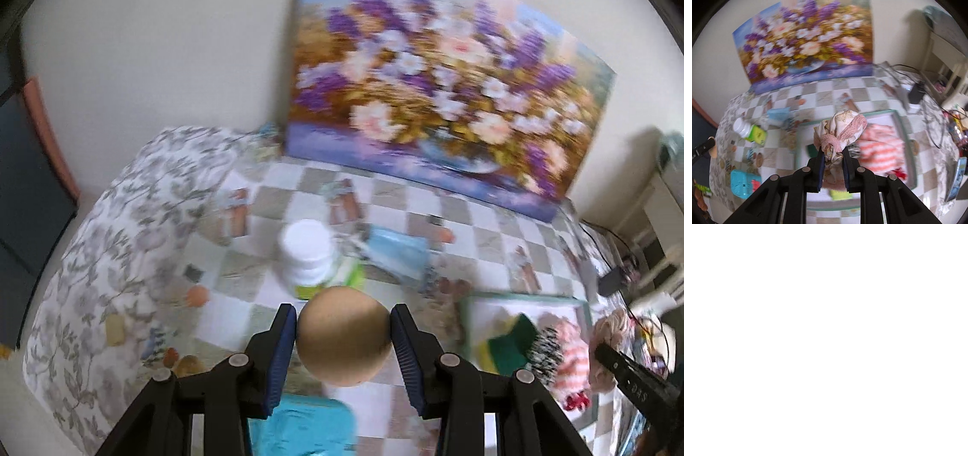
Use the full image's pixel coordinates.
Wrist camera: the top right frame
Q: What's the depth to point (755, 115)?
A: It's 0.39 meters away.
Q: What's the depth to the green-rimmed white tray at pixel (898, 120)?
A: It's 0.27 meters away.
Q: What's the depth to point (825, 76)?
A: It's 0.42 meters away.
Q: What's the depth to point (754, 176)?
A: It's 0.22 meters away.
Q: What's the depth to point (858, 101)?
A: It's 0.34 meters away.
